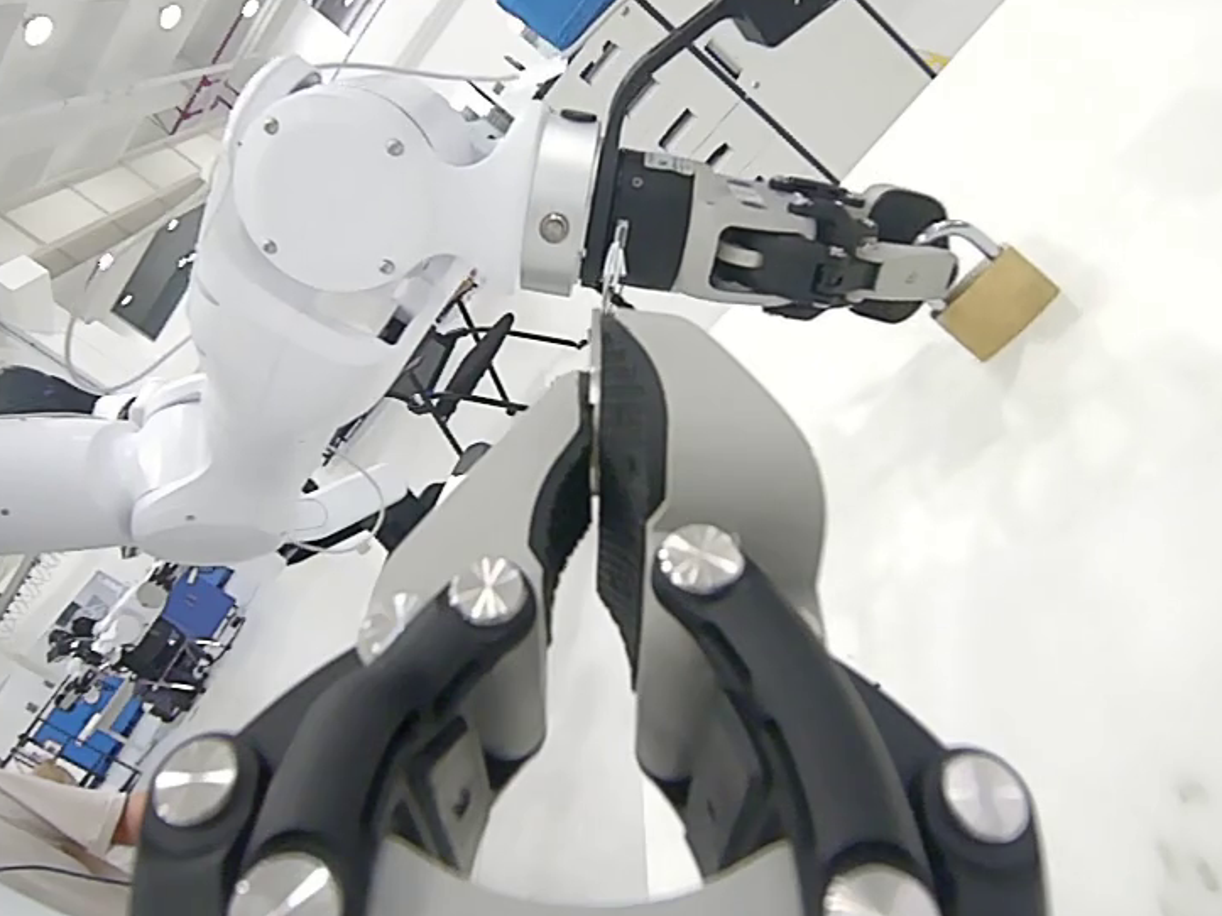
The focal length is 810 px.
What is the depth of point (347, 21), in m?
5.91
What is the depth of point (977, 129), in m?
0.48
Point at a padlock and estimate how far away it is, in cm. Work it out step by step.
Pixel: (998, 296)
Edge pixels: (936, 319), (1008, 247)
Span in pixels = sqrt((1008 - 936)^2 + (319 - 247)^2) = 102 px
Actual span ≈ 4.1 cm
Depth = focal length * actual span / span in pixels = 810 * 4.1 / 102 = 32.6 cm
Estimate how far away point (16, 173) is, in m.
5.35
